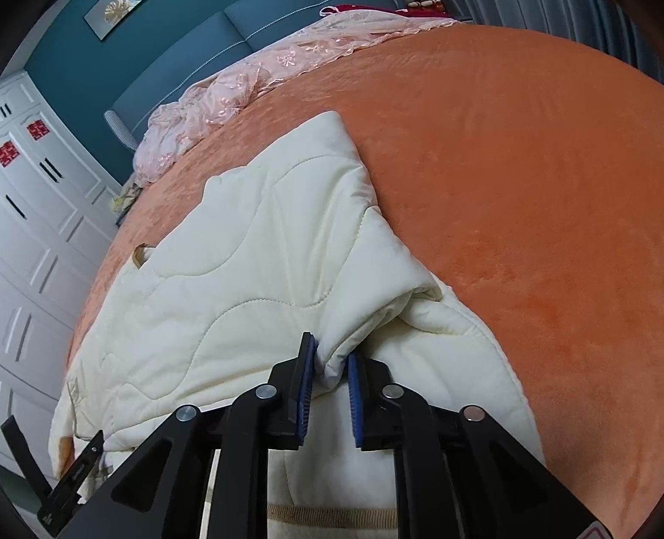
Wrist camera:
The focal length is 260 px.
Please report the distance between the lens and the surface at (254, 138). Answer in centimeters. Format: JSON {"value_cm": 45.2}
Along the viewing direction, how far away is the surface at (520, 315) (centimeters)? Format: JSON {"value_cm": 9.5}
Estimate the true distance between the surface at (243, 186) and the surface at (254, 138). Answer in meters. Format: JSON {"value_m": 0.338}
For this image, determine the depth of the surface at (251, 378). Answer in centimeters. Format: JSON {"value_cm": 11.2}
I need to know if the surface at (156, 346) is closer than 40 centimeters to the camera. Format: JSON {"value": true}
